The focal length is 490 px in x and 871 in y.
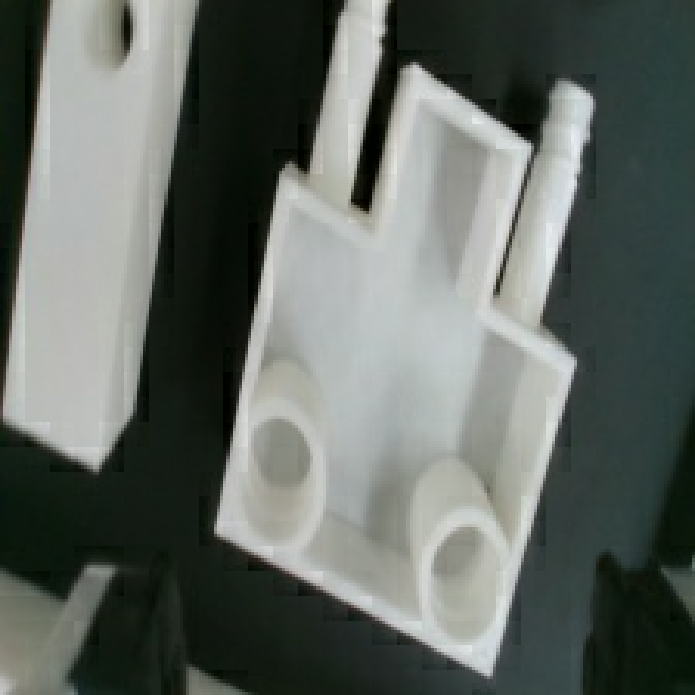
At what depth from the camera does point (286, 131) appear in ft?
0.572

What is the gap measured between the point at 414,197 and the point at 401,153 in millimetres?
26

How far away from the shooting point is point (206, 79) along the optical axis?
0.561 feet

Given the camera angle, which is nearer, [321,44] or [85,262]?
[85,262]

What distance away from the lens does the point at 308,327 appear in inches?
7.15

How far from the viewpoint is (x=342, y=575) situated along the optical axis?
0.563 ft

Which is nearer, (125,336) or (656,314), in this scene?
(125,336)

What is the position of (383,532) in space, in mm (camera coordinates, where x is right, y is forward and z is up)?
(12, 195, -43)

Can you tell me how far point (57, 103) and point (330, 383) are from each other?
100mm

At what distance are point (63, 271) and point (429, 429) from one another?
0.128 metres

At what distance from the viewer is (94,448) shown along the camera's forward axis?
0.158 meters

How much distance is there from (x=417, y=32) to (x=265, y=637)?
0.146 metres

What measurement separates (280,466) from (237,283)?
4.3 centimetres

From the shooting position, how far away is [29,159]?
17.1 cm

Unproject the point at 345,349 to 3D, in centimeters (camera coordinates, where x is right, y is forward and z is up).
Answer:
(-0.2, 18.3, -0.1)

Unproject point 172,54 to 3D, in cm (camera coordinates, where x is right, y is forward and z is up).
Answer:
(-5.6, 15.4, 5.1)

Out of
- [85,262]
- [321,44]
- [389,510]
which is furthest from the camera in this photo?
[389,510]

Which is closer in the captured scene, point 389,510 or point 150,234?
point 150,234

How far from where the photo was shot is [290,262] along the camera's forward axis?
7.00 inches

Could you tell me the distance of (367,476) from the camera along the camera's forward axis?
0.191 meters

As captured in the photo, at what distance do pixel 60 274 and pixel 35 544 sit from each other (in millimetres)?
80

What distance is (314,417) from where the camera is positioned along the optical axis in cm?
16.6

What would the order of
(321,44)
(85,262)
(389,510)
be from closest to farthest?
(85,262), (321,44), (389,510)
